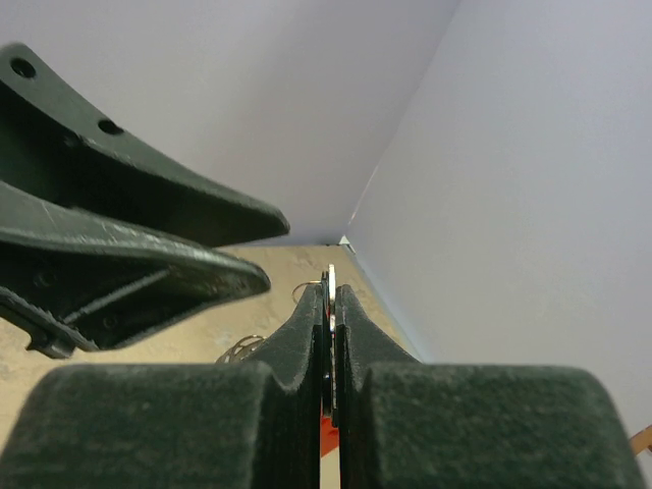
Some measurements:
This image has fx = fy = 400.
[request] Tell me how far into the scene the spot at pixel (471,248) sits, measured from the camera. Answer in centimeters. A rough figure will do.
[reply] 71
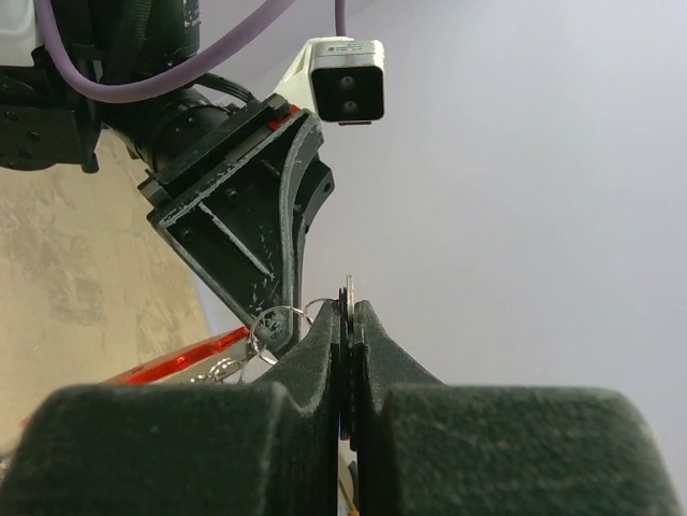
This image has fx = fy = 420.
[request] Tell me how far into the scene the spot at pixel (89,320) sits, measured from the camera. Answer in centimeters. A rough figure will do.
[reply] 56
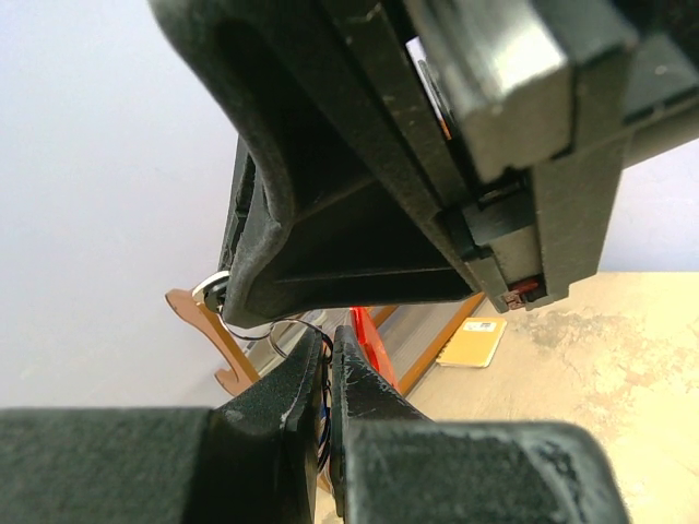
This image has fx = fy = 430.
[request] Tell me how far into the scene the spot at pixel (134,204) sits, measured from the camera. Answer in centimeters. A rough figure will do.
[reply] 58
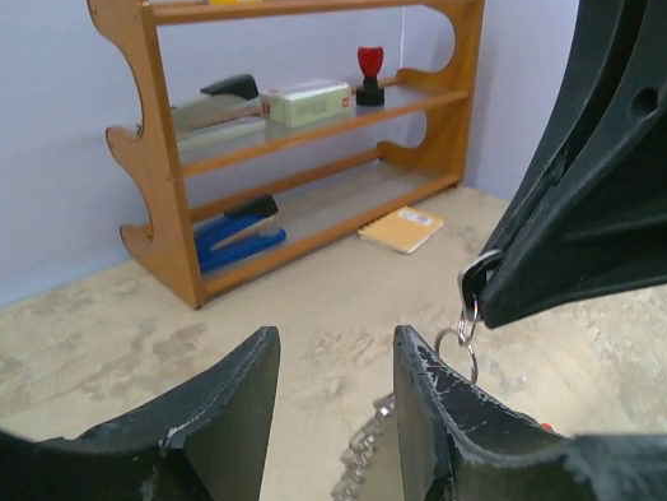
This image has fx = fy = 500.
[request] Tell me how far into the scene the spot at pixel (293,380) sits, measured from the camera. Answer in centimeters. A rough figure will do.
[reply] 45
